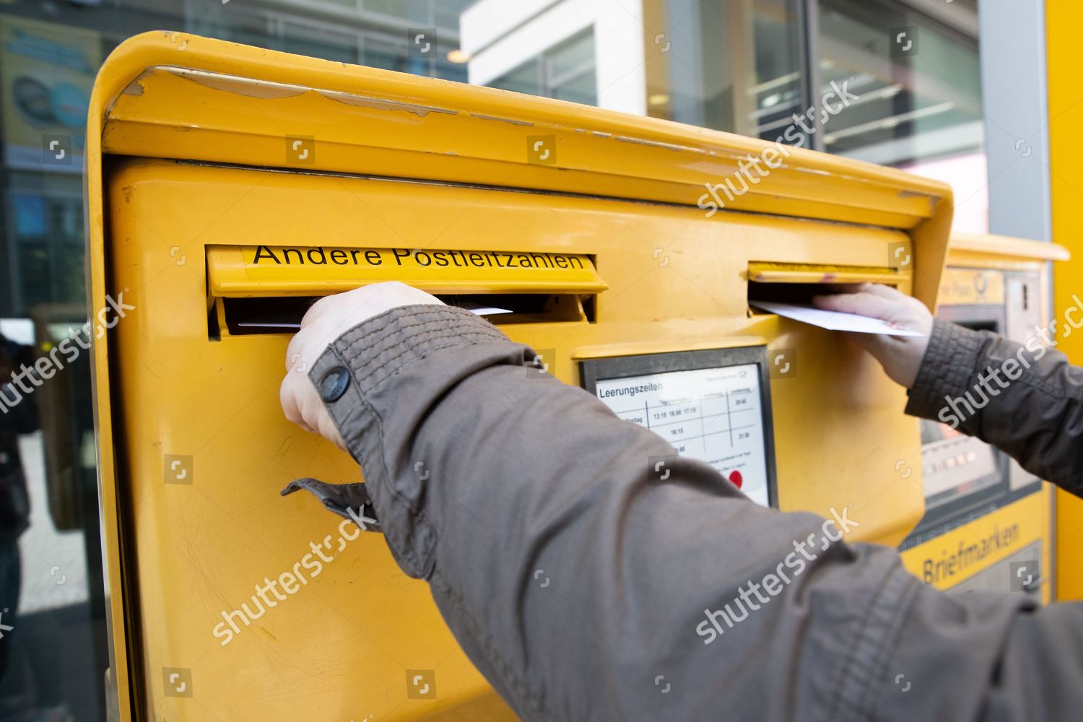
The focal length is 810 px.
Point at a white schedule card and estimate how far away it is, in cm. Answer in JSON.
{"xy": [701, 418], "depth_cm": 79.4}
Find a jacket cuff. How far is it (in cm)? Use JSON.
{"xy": [365, 423], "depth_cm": 50.4}
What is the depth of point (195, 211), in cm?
56.9
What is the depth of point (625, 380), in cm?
74.8
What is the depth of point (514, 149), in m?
0.665
